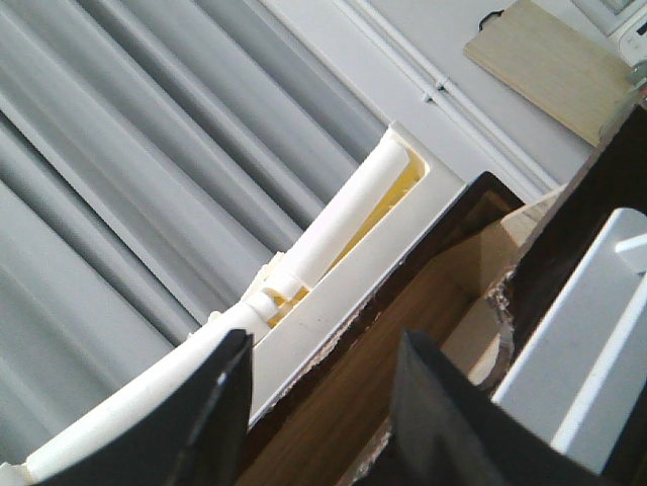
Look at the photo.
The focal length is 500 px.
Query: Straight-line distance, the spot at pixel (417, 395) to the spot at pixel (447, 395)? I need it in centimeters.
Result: about 1.1 cm
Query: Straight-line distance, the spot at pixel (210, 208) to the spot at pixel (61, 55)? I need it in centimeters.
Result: about 39.8 cm
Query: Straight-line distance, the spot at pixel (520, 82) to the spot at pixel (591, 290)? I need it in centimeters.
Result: about 106.2 cm
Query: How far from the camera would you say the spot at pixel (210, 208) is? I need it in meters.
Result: about 0.858 m
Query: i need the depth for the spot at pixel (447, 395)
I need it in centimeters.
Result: about 8.4 cm
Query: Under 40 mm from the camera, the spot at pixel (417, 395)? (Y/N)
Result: N
